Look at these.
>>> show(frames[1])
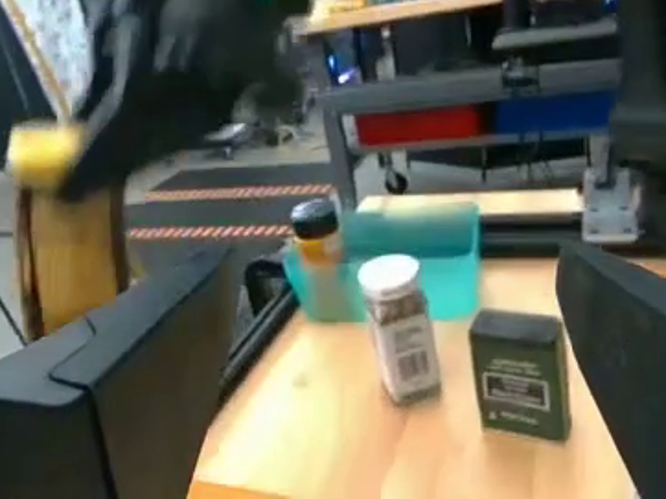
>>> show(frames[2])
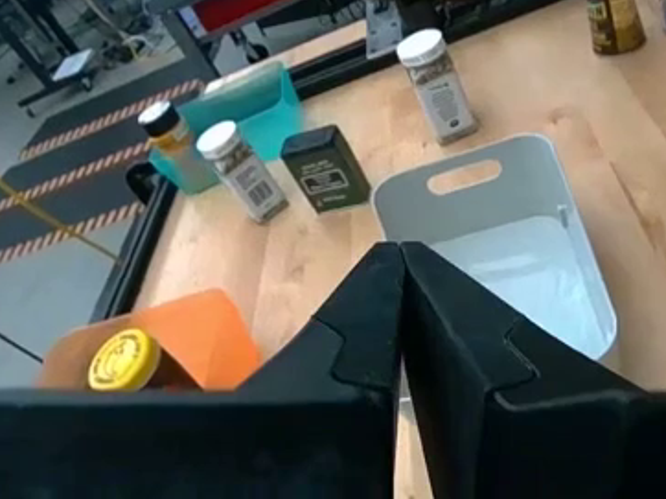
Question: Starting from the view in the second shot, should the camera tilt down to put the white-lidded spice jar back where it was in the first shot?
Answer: no

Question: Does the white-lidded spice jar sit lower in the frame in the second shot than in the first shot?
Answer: no

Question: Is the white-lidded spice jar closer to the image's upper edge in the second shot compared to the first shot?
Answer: yes

